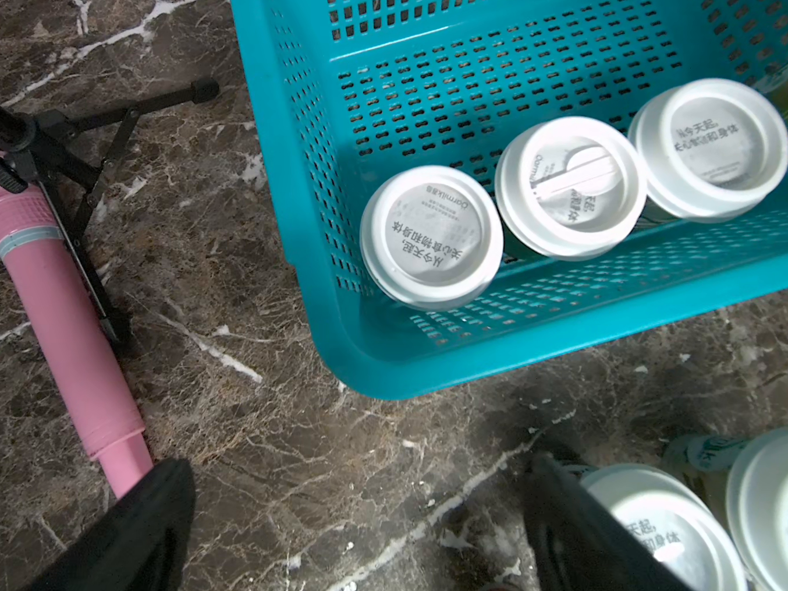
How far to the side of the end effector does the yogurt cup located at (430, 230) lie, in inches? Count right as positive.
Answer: +1.5
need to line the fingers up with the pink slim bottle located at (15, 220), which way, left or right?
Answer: left
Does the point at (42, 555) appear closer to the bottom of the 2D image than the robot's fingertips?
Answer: yes
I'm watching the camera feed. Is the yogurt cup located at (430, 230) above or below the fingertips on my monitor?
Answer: above
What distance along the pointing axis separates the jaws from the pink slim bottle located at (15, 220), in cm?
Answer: 16.7
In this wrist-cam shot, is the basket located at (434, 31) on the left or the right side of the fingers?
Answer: right
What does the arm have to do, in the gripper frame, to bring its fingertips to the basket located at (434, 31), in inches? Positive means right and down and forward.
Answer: +2.4, -3.7, +11.3
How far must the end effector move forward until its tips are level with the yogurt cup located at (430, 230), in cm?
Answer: 12.5
